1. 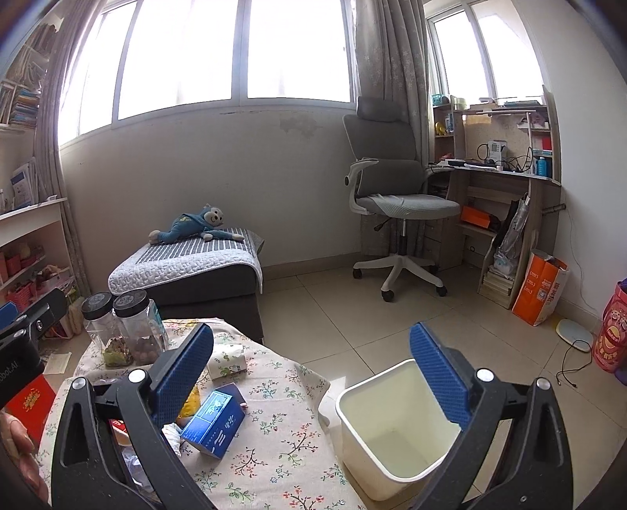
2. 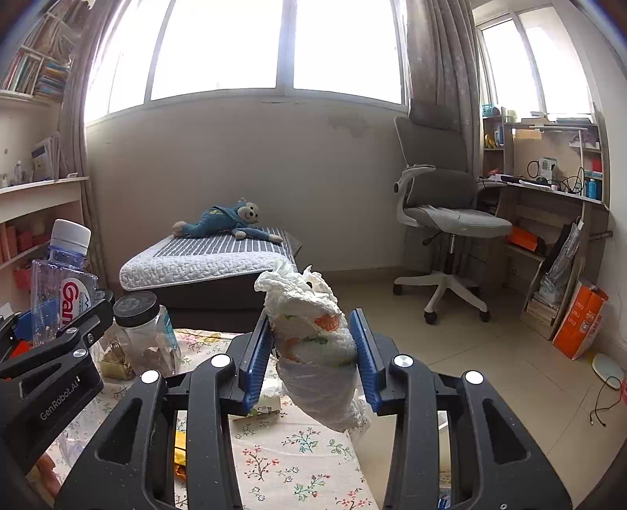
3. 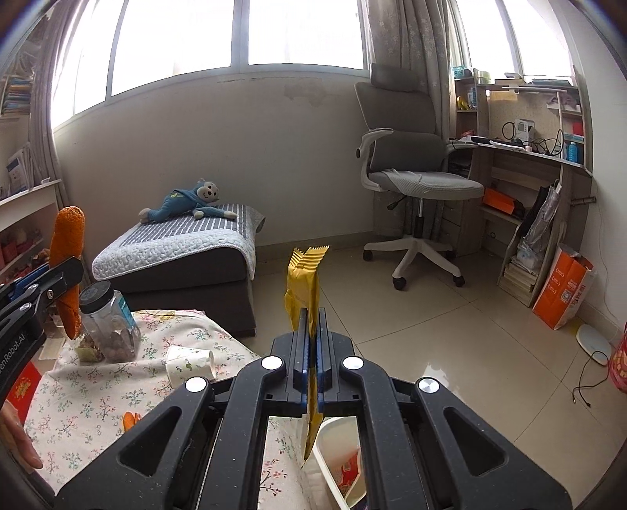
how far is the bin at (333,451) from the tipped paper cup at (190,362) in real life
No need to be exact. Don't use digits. two hundred eighty-seven millimetres
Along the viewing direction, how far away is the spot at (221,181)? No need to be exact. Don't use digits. one thousand one hundred forty-two millimetres
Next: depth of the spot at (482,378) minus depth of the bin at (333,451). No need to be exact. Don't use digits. two hundred forty-three millimetres
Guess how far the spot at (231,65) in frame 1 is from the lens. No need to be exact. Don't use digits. one thousand thirty millimetres
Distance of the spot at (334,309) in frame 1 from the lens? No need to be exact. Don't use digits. one thousand one hundred fifty-four millimetres
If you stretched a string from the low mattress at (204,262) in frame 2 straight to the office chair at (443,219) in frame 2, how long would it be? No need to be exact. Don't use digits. eight hundred eighty-four millimetres
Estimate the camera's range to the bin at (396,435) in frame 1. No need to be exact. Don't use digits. four hundred ninety millimetres
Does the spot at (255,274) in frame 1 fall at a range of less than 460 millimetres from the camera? no
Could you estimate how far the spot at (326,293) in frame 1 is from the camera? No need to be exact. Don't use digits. one thousand three hundred nine millimetres
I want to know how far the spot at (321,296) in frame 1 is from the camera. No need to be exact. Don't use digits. one thousand two hundred eighty millimetres
